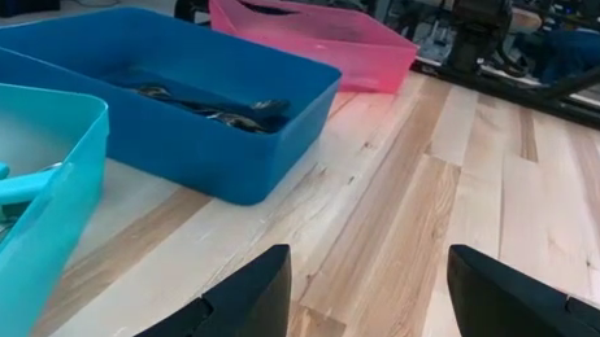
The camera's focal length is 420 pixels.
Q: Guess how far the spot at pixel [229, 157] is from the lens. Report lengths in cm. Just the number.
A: 29.4
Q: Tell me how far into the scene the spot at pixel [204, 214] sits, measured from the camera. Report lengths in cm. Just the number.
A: 30.4
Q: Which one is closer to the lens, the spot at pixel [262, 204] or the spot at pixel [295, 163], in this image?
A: spot at pixel [262, 204]
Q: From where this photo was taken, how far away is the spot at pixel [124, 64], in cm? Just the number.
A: 49.1
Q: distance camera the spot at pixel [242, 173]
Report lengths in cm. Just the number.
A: 30.2
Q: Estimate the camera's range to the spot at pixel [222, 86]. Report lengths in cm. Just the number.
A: 46.8
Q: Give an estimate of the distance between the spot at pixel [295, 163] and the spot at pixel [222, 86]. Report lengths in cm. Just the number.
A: 14.3
